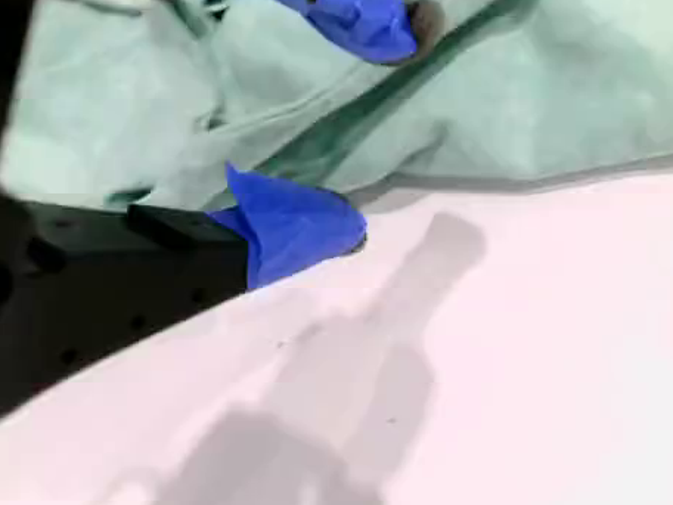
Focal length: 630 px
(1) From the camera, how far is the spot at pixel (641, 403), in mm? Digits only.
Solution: 145
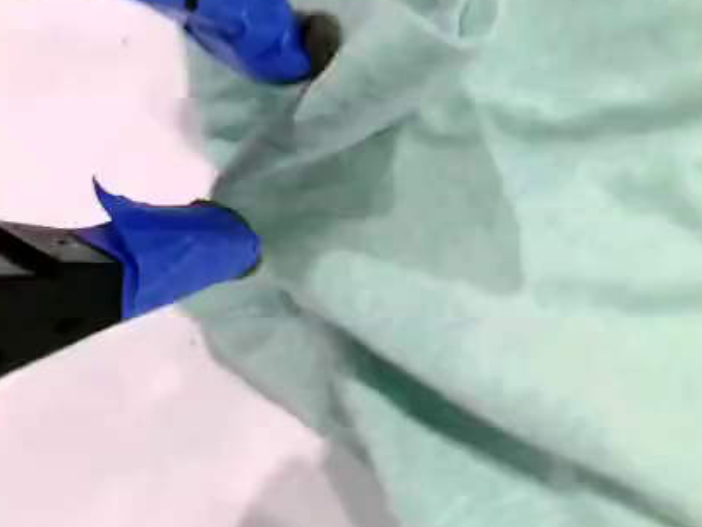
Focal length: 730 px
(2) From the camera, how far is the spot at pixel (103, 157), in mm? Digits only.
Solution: 293
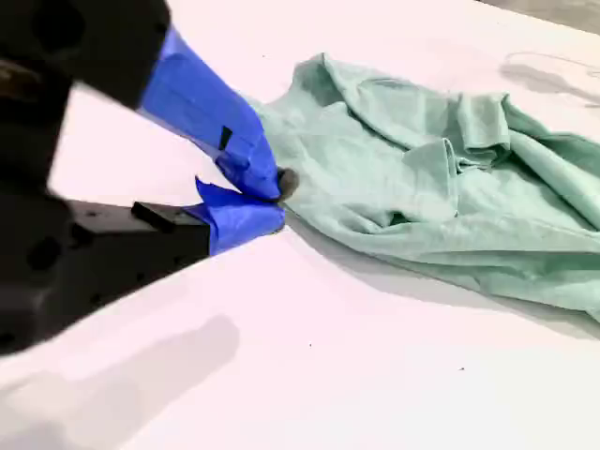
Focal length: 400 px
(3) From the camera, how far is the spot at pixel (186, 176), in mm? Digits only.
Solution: 210
